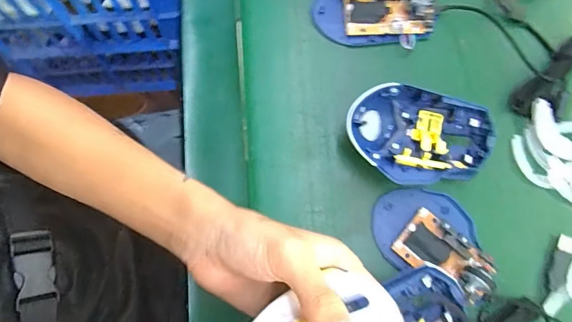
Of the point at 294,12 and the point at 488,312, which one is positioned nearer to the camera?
the point at 488,312

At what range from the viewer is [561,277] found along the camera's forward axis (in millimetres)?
345

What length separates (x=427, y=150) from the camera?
351 millimetres

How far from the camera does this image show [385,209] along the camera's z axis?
35.6 cm

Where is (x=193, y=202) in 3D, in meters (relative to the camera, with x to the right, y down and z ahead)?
(-0.060, 0.026, 0.269)

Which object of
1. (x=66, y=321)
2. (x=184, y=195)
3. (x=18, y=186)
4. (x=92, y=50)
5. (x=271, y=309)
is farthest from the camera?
(x=92, y=50)

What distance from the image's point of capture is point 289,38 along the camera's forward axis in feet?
1.276

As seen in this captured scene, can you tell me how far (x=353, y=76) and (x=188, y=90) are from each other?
14.7cm

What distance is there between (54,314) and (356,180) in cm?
26.4

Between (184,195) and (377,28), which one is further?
(377,28)

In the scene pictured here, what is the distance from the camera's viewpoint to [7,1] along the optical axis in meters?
0.424

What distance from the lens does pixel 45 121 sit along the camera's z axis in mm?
301

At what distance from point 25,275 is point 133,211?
0.109 meters

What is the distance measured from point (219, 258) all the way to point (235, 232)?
0.025 m

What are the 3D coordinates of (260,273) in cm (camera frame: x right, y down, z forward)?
(-1.4, 6.4, 23.6)

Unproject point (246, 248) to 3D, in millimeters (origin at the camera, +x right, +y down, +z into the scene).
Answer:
(-23, 50, 238)

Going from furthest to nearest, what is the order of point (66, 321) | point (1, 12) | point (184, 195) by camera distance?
point (1, 12), point (66, 321), point (184, 195)

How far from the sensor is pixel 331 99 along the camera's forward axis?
14.80 inches

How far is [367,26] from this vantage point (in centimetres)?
38.5

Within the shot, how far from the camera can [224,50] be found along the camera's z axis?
382mm

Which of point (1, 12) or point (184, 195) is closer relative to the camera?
point (184, 195)

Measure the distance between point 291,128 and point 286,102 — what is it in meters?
0.023

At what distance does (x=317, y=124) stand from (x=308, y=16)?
10.2 cm
